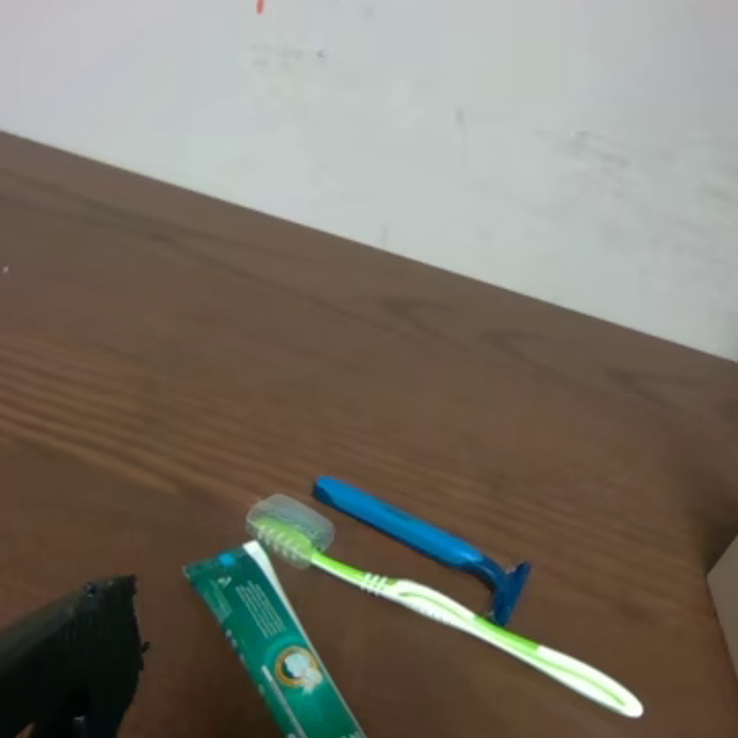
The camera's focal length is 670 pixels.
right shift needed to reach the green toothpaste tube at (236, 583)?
no
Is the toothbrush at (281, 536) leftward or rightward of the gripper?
Left, as far as I can tell.
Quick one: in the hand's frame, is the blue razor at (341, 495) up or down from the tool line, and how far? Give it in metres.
Move the gripper 0.126 metres down.
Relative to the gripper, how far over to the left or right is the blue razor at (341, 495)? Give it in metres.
Best guess: 0.050 metres to the left.
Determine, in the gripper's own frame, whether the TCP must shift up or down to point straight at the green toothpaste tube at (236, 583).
Move the gripper down.
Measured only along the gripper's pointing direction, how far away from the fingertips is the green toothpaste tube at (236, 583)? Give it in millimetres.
I'd say 133 millimetres.
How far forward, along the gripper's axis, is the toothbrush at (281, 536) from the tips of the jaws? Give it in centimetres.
Close to 16.1 centimetres.
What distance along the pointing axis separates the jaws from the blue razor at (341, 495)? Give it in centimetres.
I'd say 19.6 centimetres.
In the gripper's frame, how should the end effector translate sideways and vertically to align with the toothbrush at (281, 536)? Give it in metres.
Shift 0.071 metres to the left and 0.123 metres down.
